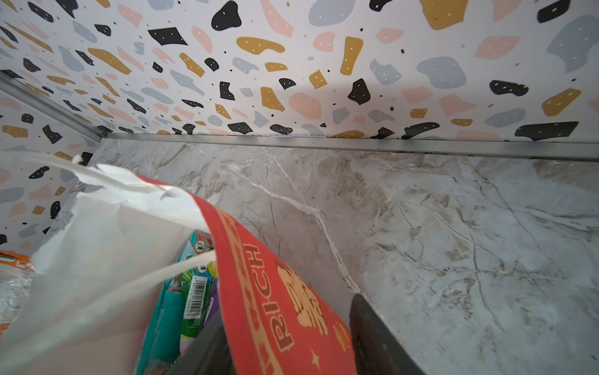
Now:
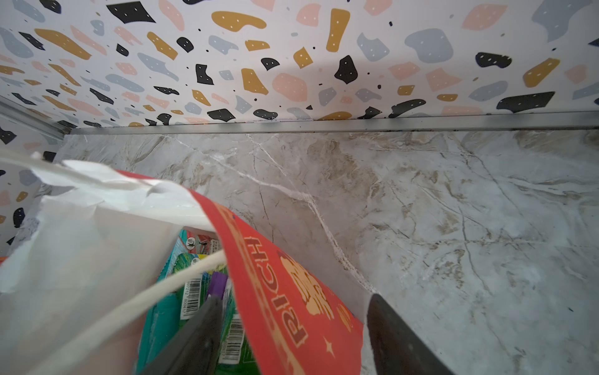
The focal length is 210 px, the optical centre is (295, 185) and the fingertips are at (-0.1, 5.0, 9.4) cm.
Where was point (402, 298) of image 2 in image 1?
[405, 324]
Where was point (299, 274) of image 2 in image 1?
[296, 286]
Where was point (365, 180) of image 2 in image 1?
[373, 199]
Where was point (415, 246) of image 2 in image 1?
[421, 270]
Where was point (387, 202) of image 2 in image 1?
[395, 223]
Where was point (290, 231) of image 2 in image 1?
[296, 243]
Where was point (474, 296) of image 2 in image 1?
[483, 330]
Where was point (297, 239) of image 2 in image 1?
[302, 253]
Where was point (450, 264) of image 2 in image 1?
[458, 293]
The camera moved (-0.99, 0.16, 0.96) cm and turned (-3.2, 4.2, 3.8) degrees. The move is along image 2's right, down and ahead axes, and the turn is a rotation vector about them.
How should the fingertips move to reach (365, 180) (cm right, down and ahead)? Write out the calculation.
In image 1: (373, 199)
Lens distortion: small
With the camera's turn undone = (373, 199) rotated by (3.2, -4.2, -3.8) degrees = (356, 182)
Shift in x = 356 - 365 = -9 px, too small to triangulate
Depth ≈ 32.1 cm
Right of the camera = (x - centre x) * depth / focal length = (365 - 295) * 32.1 / 210 = 10.7 cm
Down from the camera = (y - centre y) * depth / focal length = (180 - 185) * 32.1 / 210 = -0.8 cm
Offset = (right, down, depth) - fingertips = (10.7, -0.8, 32.1) - (-0.1, 5.0, 9.4) = (10.8, -5.8, 22.7) cm
Is that point where the fingertips would close? no
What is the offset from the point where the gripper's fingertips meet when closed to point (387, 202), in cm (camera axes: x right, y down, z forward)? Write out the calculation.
In image 1: (395, 223)
Lens distortion: small
With the camera's turn undone = (395, 223) rotated by (3.2, -4.2, -3.8) degrees = (378, 204)
Shift in x = 378 - 387 = -9 px, too small to triangulate
Depth ≈ 30.3 cm
Right of the camera ≈ 13.3 cm
Down from the camera ≈ 2.2 cm
Offset = (right, down, depth) - fingertips = (13.3, 2.2, 30.3) - (-0.1, 5.0, 9.4) = (13.4, -2.8, 20.9) cm
Is that point where the fingertips would close? no
